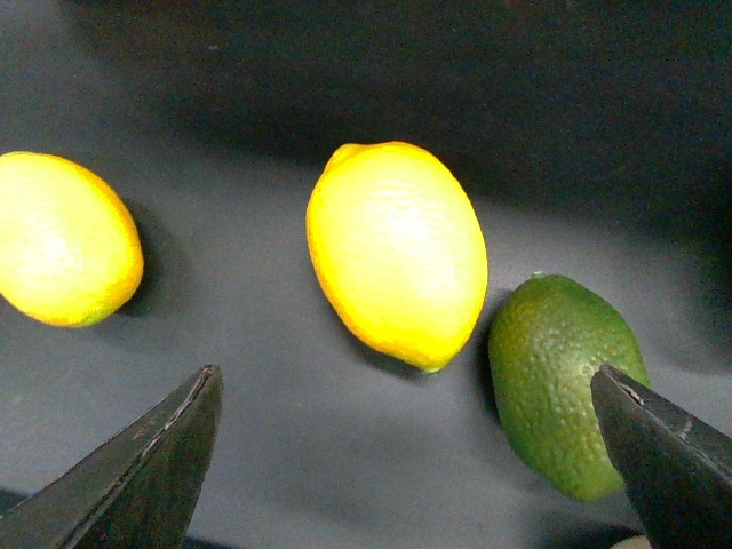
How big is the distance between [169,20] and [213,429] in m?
0.240

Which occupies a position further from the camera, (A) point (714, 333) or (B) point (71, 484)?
(A) point (714, 333)

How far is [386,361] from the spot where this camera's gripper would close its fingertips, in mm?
107

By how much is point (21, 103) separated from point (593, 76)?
297mm

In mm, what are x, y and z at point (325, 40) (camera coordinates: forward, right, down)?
(239, -21, -127)

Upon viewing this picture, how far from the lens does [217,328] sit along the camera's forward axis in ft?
0.692

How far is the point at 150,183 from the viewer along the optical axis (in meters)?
0.226

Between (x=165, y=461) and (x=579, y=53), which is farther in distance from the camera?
(x=579, y=53)

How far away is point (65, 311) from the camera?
175 millimetres

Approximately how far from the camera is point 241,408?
204 mm

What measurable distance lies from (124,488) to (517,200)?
200mm

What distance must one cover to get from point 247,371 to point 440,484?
0.323ft

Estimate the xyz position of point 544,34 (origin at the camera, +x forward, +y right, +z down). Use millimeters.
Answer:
(237, 94, -129)

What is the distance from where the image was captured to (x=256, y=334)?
0.689 feet

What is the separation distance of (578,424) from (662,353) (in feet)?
0.275

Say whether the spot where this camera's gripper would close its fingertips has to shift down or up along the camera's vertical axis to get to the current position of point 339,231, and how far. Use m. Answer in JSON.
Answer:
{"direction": "up", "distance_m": 0.040}

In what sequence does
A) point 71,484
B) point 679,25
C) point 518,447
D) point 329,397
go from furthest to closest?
point 679,25 > point 329,397 > point 518,447 > point 71,484

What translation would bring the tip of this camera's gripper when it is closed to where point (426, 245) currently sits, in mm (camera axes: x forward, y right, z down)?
(59, 13, -35)

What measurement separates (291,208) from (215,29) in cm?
11.2

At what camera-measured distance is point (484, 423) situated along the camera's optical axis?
200 millimetres

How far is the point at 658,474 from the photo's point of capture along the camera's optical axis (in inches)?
3.19

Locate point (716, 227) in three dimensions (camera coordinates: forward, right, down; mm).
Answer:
(214, 166, -25)

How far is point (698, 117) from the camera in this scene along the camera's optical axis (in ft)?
0.740

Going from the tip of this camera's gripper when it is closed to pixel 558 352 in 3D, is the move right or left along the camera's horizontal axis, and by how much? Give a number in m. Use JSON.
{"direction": "right", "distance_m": 0.059}

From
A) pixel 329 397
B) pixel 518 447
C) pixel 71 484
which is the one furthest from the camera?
pixel 329 397

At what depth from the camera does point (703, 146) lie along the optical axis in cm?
22.2
